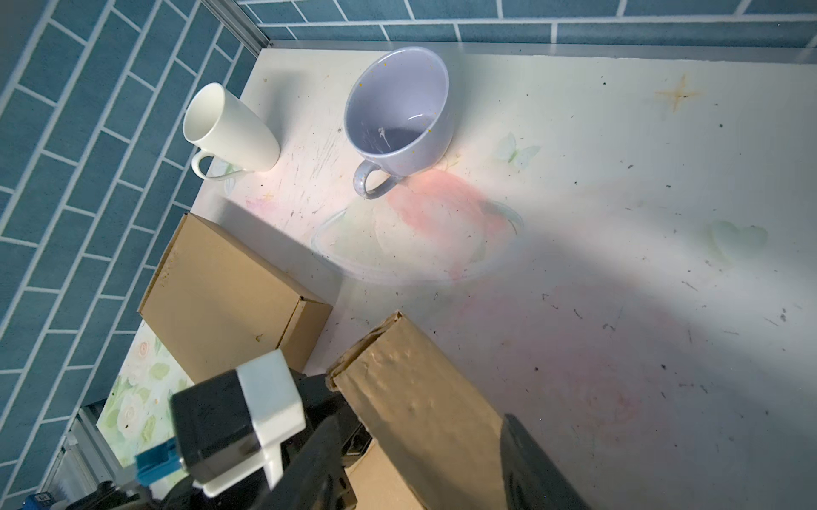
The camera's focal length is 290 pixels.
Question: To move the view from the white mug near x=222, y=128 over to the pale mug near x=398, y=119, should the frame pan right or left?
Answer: right

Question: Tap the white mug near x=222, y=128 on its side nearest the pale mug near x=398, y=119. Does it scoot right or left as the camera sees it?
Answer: left

